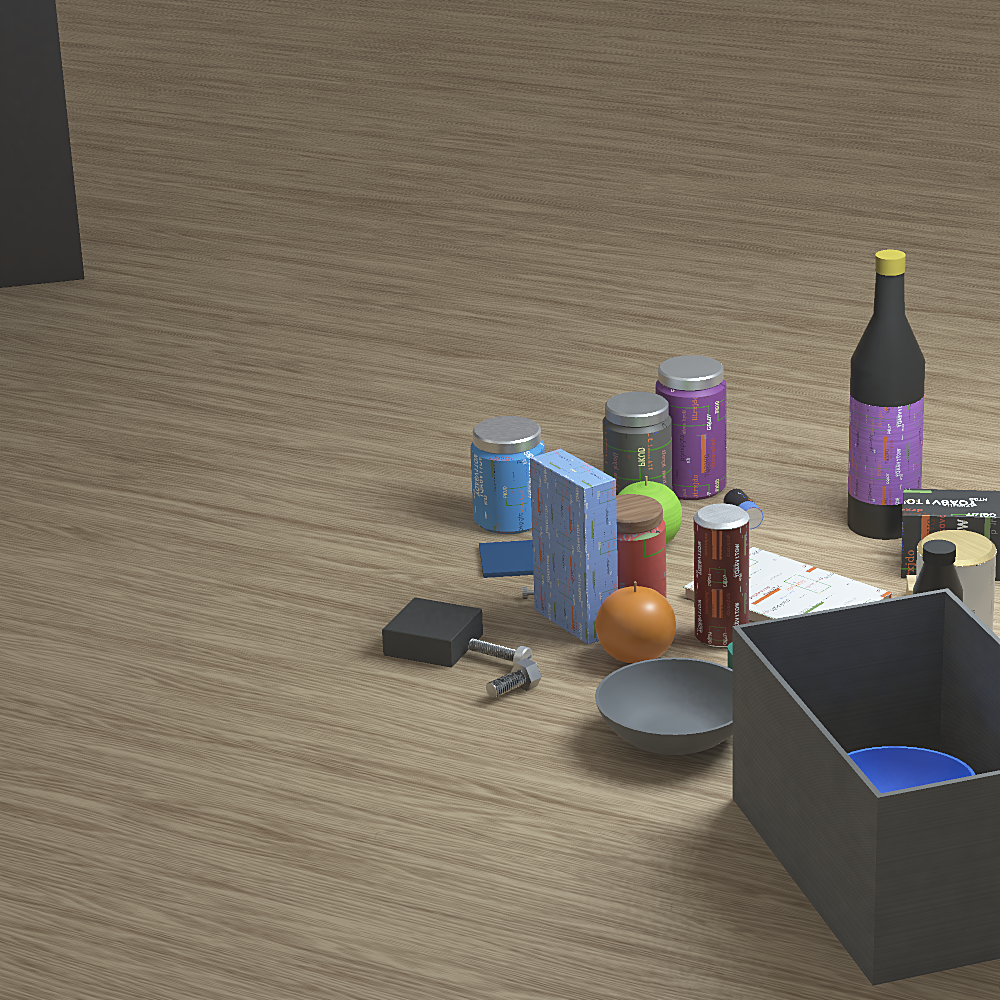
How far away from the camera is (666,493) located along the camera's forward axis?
2840 millimetres

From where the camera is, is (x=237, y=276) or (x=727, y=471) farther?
(x=237, y=276)

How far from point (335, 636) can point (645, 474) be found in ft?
1.31

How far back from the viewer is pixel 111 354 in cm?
342.3

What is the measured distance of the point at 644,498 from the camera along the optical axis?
8.859 ft

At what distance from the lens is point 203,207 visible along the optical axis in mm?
3934

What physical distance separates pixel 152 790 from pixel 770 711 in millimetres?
569

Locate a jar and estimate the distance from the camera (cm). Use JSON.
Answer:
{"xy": [504, 472], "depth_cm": 287.3}

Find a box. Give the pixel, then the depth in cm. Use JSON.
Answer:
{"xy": [432, 632], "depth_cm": 264.7}

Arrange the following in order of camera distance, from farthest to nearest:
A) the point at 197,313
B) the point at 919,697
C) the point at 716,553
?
1. the point at 197,313
2. the point at 716,553
3. the point at 919,697

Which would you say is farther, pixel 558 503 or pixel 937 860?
pixel 558 503

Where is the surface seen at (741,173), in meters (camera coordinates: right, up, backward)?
(0.350, 0.474, -3.988)

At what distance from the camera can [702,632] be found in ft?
8.71

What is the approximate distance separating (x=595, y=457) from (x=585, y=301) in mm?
496

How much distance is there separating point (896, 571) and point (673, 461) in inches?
11.43

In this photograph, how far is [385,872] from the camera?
231.6 cm

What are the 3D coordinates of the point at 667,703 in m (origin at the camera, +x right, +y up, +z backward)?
(0.155, -0.188, -2.544)

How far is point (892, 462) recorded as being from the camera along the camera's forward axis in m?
2.83

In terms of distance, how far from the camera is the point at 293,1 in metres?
4.98
